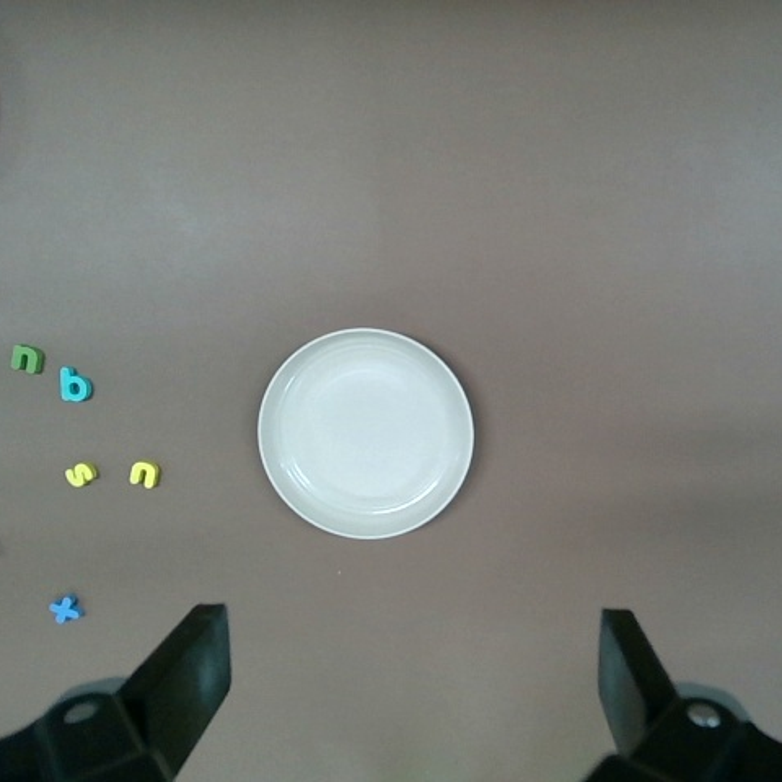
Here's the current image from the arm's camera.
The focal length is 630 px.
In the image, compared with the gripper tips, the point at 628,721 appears lower.
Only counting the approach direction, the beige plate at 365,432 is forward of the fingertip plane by 0.437 m.
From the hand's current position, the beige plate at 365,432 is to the left.
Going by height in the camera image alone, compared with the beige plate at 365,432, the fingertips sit lower.
